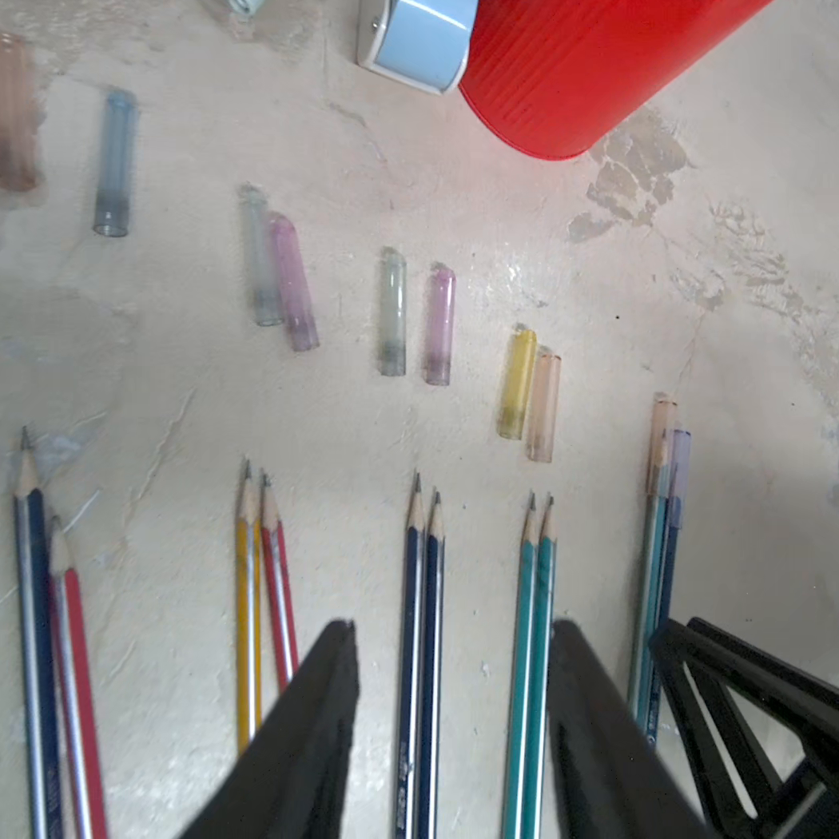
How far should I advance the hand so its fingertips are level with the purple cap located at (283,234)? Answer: 14 cm.
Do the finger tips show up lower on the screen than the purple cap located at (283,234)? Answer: Yes.
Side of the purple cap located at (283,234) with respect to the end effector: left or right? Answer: Left.
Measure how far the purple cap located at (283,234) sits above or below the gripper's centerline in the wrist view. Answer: 3 cm up.
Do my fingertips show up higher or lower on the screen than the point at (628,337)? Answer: Lower.
